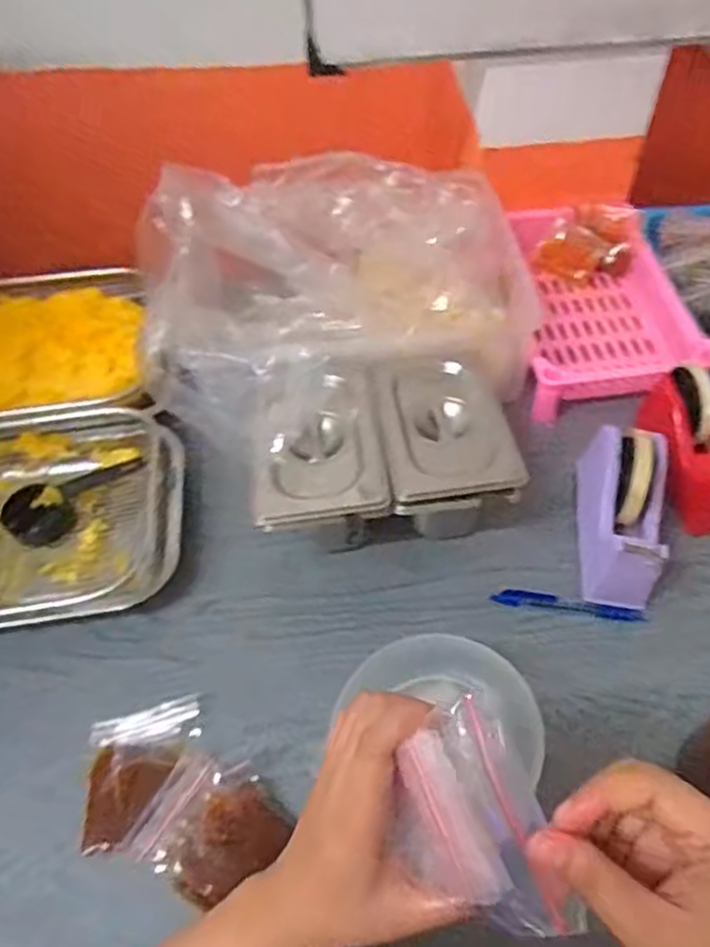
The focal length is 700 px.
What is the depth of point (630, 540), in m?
0.61
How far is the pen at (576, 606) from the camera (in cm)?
64.2
